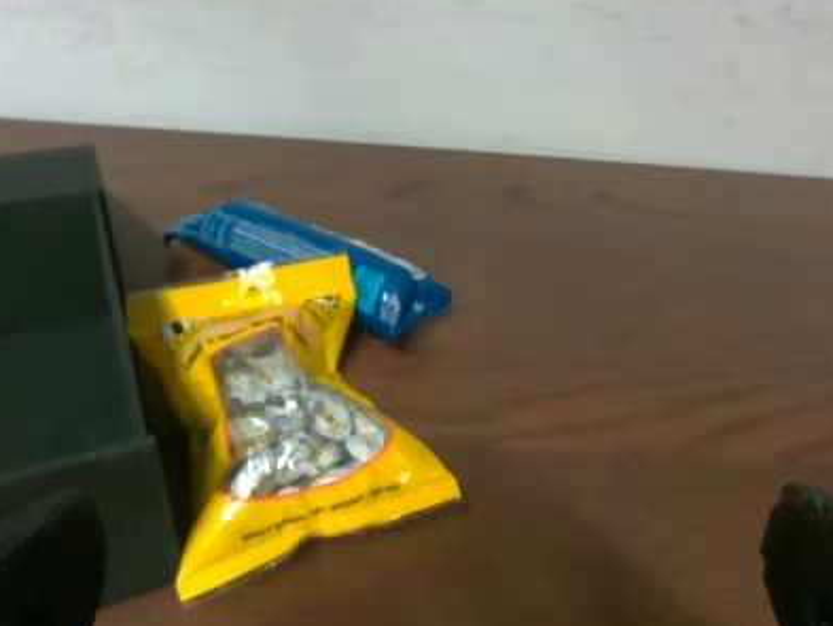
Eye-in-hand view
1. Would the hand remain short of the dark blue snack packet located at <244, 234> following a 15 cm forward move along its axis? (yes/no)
Yes.
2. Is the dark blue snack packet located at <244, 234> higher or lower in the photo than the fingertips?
Higher.
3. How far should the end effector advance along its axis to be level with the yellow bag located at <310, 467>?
6 in.
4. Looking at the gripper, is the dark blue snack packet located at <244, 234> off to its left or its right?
Left.
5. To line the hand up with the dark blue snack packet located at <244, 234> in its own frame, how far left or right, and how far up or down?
4 in left; 3 in down.
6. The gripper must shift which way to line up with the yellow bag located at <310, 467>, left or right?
Left.
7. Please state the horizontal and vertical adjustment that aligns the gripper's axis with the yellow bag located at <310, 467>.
2 in left; 4 in down.
